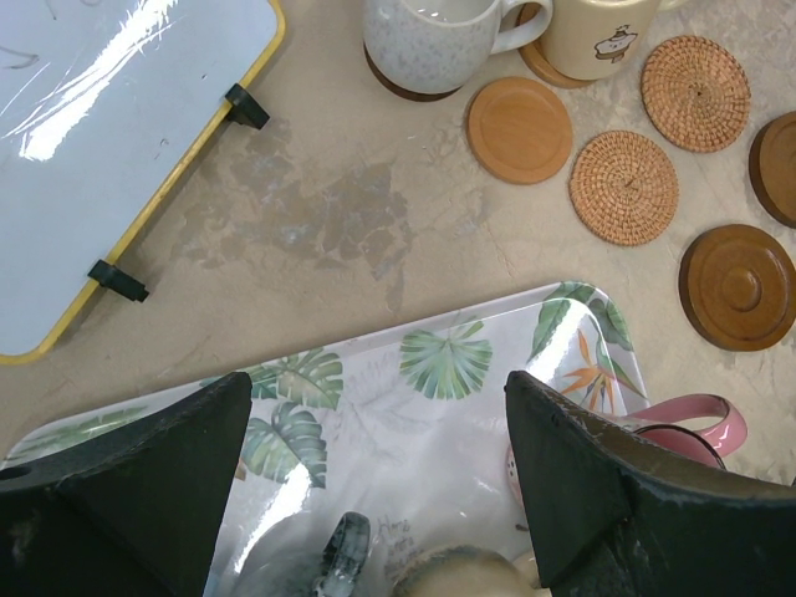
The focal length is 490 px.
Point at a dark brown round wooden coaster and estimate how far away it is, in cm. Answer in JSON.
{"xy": [736, 270], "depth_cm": 41.0}
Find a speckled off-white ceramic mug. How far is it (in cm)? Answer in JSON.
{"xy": [427, 44], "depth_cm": 30.8}
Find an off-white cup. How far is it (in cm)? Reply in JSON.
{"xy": [592, 36], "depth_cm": 35.7}
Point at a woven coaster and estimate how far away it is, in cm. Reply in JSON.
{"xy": [694, 86], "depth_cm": 42.6}
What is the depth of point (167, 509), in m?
0.094
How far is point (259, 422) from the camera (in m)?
0.336
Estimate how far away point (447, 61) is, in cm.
32.0
